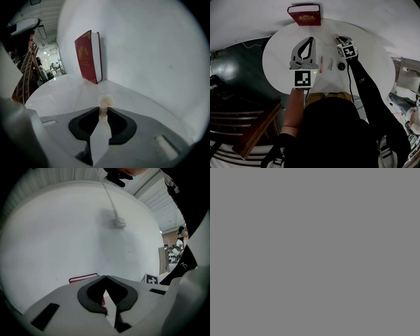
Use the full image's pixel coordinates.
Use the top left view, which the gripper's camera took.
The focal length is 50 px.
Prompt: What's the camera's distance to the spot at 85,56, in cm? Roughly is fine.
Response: 20 cm or so.

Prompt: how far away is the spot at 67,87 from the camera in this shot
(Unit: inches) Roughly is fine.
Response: Its depth is about 10 in.

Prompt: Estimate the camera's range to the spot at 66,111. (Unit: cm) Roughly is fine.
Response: Around 13 cm.

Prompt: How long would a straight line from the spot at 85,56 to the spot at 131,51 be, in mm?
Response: About 182 mm apart.

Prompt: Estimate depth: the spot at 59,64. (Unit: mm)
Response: Estimated at 2515 mm.

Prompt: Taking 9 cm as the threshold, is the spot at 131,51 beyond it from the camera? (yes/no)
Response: Yes.

